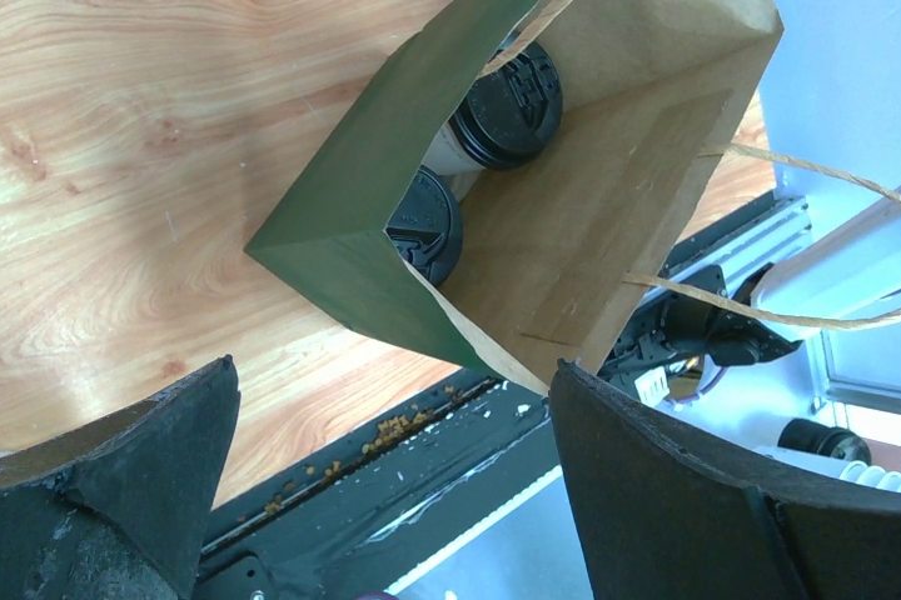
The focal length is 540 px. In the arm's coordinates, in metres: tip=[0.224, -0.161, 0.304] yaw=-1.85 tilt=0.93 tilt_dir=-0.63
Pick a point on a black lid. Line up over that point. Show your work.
Black lid: pixel (504, 121)
Where the gripper would land: (233, 313)
Error right in the picture ≈ 0.146 m
Error up in the picture ≈ 0.127 m
Picture right, in the arm's axes = (cos(yaw), sin(yaw)) = (cos(-1.85), sin(-1.85)) = (-0.276, -0.961)
Picture up, in the arm's axes = (-sin(yaw), cos(yaw)) = (0.961, -0.276)
Move = error right × picture right + error up × picture up = 0.146 × (-0.276, -0.961) + 0.127 × (0.961, -0.276) = (0.082, -0.175) m
New position = tip + move = (0.224, -0.161) + (0.082, -0.175) = (0.306, -0.336) m
Distance to move = √(0.082² + (-0.175)²) = 0.193 m
Lined up before the move (within 0.02 m)? 0.193 ≥ 0.02, so no
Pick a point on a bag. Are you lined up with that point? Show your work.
Bag: pixel (575, 219)
Where the gripper would land: (233, 313)
Error right in the picture ≈ 0.150 m
Error up in the picture ≈ 0.060 m
Picture right, in the arm's axes = (cos(yaw), sin(yaw)) = (cos(-1.85), sin(-1.85)) = (-0.276, -0.961)
Picture up, in the arm's axes = (-sin(yaw), cos(yaw)) = (0.961, -0.276)
Move = error right × picture right + error up × picture up = 0.150 × (-0.276, -0.961) + 0.060 × (0.961, -0.276) = (0.016, -0.161) m
New position = tip + move = (0.224, -0.161) + (0.016, -0.161) = (0.240, -0.322) m
Distance to move = √(0.016² + (-0.161)²) = 0.162 m
Lined up (within 0.02 m)? 0.162 ≥ 0.02, so no
